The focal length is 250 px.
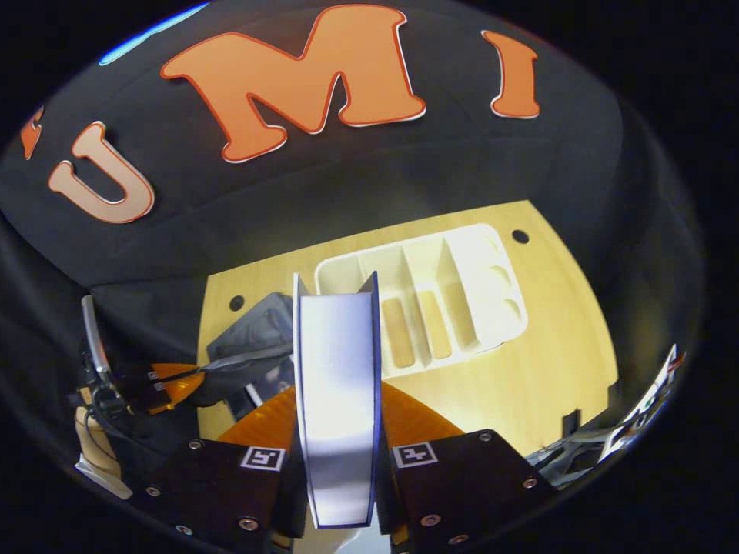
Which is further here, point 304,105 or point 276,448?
point 304,105

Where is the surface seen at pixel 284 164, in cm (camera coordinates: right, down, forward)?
(-14.5, -23.3, 38.6)

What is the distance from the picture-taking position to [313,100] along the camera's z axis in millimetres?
269

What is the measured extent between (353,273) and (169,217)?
45.2 centimetres

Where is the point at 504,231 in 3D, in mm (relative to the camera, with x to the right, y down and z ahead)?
(404, -152, 646)

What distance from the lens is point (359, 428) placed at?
95mm

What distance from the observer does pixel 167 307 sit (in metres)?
0.76

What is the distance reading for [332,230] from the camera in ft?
2.14

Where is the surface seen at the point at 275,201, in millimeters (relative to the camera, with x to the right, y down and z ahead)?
(-199, -187, 488)

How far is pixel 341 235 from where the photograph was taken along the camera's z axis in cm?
69.5

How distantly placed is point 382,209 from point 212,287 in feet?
2.00

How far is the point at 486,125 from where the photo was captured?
1.206ft

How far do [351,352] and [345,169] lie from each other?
432mm

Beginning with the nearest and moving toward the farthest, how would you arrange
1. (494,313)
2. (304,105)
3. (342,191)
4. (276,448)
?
(276,448) → (304,105) → (494,313) → (342,191)

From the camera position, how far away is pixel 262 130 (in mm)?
297

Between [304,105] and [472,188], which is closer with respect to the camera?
[304,105]

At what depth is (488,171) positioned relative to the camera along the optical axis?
516 mm

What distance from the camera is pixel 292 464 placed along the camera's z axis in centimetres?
6.1

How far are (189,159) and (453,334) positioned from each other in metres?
0.65

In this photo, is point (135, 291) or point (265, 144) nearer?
point (265, 144)

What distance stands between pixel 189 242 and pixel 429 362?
2.240 feet

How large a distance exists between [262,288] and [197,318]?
32.1 cm

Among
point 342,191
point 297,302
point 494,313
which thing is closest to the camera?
point 297,302
